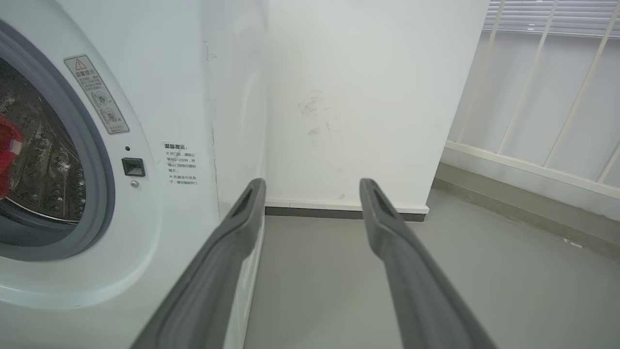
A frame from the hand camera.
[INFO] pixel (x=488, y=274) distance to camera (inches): 31
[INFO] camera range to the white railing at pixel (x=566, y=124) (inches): 42
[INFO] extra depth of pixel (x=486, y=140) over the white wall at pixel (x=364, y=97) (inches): 20
